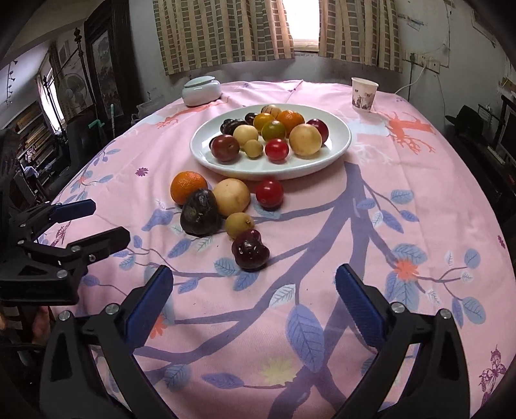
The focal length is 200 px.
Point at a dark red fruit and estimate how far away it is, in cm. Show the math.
Pixel: (251, 253)
Edges: (240, 234), (259, 268)
Size in pixels = √((259 − 240)² + (268 − 234)²) = 39 px
Physical size ≈ 3.3 cm
Depth = focal length × physical size ÷ size in pixels = 200 × 3.3 ÷ 39 = 16.9 cm
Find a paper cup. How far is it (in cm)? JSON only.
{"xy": [364, 89], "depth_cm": 36.1}
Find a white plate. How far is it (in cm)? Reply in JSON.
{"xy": [292, 169], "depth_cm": 20.7}
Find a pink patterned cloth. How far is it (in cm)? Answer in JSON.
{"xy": [271, 344], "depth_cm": 11.9}
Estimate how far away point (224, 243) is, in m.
0.191
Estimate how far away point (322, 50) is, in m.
0.736
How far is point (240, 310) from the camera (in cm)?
14.3
